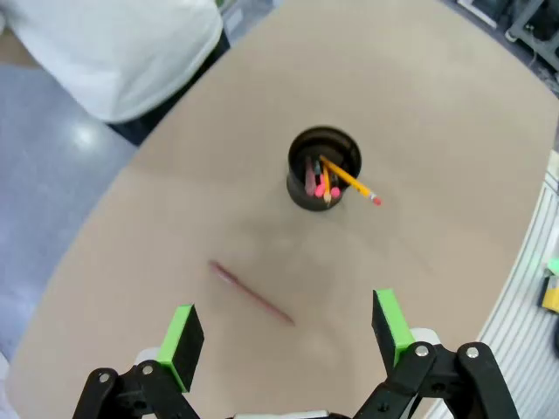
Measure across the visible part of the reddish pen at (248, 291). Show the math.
Physical size: about 14.2 cm
Endpoints: (209, 262), (292, 325)
Apparent size = sqrt((292 - 209)^2 + (325 - 262)^2) = 104 px
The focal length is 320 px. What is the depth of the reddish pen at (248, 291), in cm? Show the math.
Depth = focal length * physical size / apparent size = 320 * 14.2 / 104 = 43.7 cm
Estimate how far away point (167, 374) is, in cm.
9.1
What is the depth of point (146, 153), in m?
0.453
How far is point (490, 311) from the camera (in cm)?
41.0
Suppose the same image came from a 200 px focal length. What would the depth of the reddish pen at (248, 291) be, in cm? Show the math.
Depth = focal length * physical size / apparent size = 200 * 14.2 / 104 = 27.3 cm
